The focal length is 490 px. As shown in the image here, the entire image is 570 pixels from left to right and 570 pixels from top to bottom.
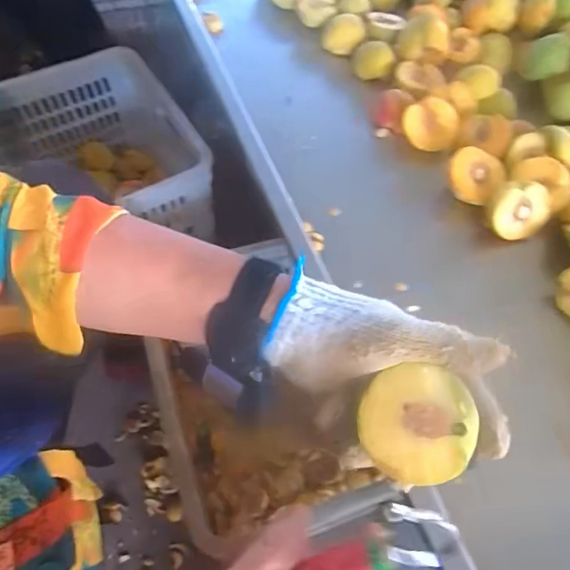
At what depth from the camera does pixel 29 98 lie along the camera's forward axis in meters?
0.831

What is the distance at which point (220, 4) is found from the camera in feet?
2.434

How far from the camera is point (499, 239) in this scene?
531 millimetres

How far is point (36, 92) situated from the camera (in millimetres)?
834

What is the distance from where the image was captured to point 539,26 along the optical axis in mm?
657

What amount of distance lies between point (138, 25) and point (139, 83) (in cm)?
21.1

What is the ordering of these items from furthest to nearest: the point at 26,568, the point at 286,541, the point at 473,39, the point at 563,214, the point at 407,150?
1. the point at 473,39
2. the point at 407,150
3. the point at 563,214
4. the point at 26,568
5. the point at 286,541

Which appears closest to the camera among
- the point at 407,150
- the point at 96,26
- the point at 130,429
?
the point at 407,150

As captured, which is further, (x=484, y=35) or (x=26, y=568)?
(x=484, y=35)

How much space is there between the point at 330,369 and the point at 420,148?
1.344ft

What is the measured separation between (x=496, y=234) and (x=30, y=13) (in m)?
0.987

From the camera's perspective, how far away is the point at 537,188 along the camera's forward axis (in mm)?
498

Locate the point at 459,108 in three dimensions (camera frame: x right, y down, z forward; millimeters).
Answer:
(213, -215, 593)

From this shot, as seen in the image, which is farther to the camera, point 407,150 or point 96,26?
point 96,26

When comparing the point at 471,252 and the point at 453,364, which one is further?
the point at 471,252

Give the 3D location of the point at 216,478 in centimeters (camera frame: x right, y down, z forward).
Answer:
(-8.0, 22.7, 57.0)

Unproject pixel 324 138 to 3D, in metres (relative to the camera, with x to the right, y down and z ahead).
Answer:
(0.048, -0.178, 0.589)

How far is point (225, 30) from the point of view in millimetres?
715

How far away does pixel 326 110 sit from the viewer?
2.016ft

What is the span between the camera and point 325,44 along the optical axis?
2.187 ft

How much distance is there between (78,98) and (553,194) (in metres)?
0.800

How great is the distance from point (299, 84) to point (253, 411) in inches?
16.87

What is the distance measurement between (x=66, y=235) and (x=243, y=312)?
110 mm
